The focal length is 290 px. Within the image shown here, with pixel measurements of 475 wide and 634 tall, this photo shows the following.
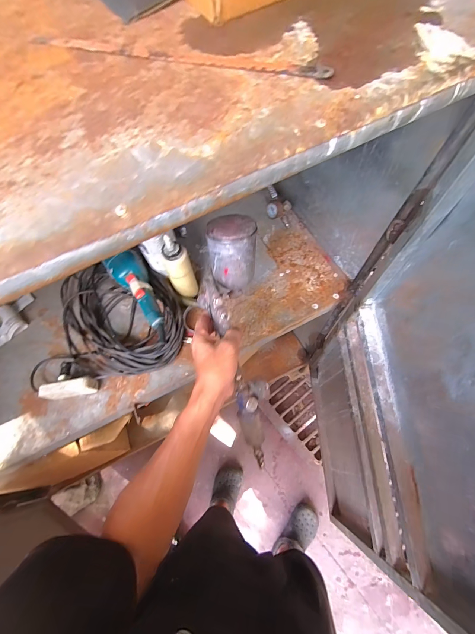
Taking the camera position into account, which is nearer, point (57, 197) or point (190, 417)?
point (57, 197)

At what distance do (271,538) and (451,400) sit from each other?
3.811ft

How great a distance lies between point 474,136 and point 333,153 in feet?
0.665

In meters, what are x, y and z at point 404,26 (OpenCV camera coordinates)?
(0.148, -0.257, 0.274)

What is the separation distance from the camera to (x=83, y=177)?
0.215m

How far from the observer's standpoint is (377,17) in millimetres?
282

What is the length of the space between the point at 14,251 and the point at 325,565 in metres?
1.520

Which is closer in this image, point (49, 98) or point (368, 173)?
point (49, 98)

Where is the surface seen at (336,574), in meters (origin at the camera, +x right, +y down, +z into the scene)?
(0.404, 1.059, 1.131)

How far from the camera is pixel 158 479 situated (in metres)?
0.359

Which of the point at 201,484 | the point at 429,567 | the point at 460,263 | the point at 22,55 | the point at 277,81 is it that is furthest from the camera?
the point at 201,484

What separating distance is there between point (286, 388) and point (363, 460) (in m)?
0.814

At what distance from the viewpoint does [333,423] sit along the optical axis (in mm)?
939

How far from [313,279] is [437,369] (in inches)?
13.73

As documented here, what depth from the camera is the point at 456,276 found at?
1.254 feet

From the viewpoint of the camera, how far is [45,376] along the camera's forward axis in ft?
2.106

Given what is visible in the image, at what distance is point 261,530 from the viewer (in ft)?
3.956

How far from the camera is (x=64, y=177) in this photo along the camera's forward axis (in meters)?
0.217

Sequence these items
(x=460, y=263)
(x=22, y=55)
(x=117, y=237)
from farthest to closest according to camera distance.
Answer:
(x=460, y=263) > (x=22, y=55) > (x=117, y=237)

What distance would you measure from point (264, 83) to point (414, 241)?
323mm

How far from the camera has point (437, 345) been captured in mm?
421

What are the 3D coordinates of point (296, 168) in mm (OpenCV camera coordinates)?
(46, -116, 236)

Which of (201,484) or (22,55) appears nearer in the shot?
(22,55)
